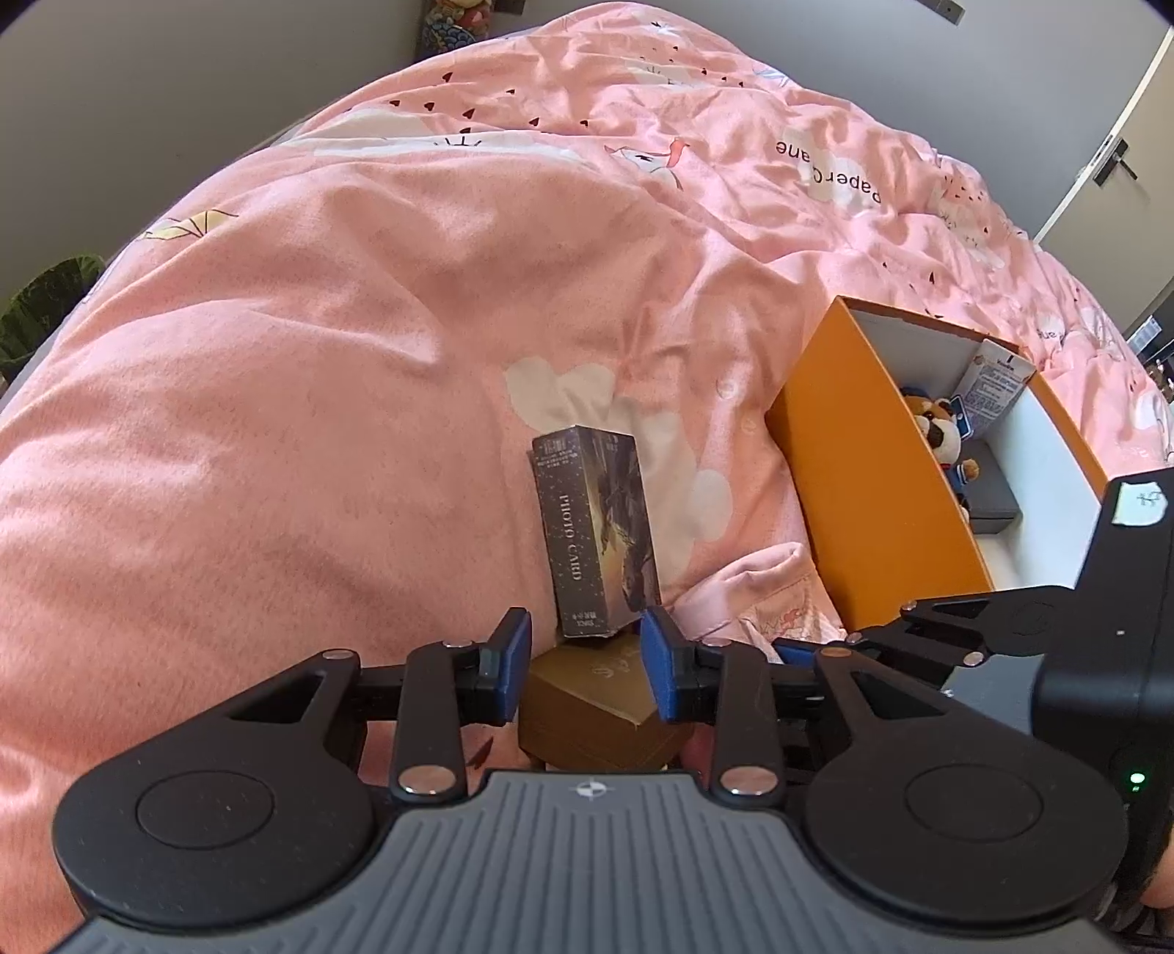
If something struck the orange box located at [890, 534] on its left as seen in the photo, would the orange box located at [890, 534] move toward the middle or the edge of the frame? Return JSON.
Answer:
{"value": "the edge"}
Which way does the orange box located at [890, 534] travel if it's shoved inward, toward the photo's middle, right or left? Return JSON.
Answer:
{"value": "left"}
